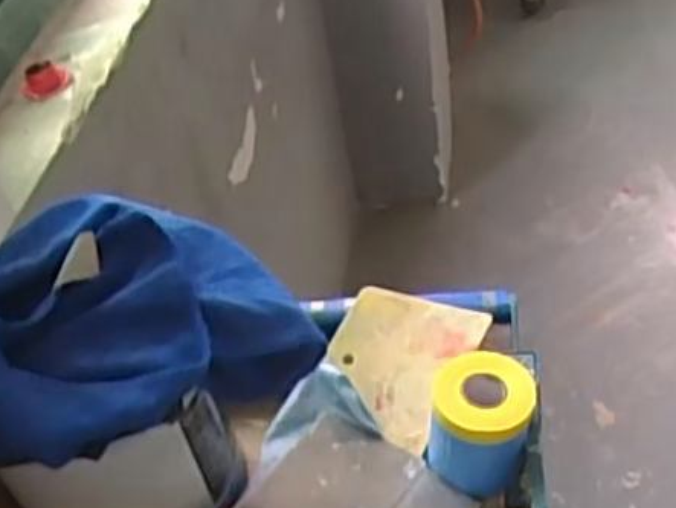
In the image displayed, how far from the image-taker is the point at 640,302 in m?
1.769

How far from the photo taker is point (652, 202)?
1.957 meters

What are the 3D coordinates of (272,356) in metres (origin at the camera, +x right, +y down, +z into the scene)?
(-0.042, 0.067, 0.630)

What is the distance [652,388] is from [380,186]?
2.081 feet

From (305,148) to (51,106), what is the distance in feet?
2.392

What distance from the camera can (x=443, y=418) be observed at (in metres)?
0.648

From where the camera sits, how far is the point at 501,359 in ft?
2.255

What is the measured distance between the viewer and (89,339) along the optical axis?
570mm

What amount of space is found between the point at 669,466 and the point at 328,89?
33.54 inches

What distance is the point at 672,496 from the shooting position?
145.7 cm

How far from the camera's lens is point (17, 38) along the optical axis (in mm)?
1001

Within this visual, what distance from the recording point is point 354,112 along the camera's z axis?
1.748 m

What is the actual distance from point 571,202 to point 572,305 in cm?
27.2

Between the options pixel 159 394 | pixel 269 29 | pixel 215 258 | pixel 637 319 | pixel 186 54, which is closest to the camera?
pixel 159 394

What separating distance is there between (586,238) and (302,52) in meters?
0.711

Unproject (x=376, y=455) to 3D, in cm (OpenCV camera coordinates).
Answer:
(2.9, 14.9, 70.4)

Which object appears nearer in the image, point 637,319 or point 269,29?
point 269,29

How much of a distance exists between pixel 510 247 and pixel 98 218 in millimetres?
1406

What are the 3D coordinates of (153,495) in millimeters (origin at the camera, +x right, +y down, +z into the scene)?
(-122, 162, 653)

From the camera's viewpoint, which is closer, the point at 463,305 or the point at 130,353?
the point at 130,353

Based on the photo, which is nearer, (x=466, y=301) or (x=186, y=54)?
(x=466, y=301)

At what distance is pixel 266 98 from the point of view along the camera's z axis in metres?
1.504

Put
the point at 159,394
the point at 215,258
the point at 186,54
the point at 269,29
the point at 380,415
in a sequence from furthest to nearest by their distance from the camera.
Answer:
the point at 269,29 > the point at 186,54 > the point at 380,415 > the point at 215,258 > the point at 159,394
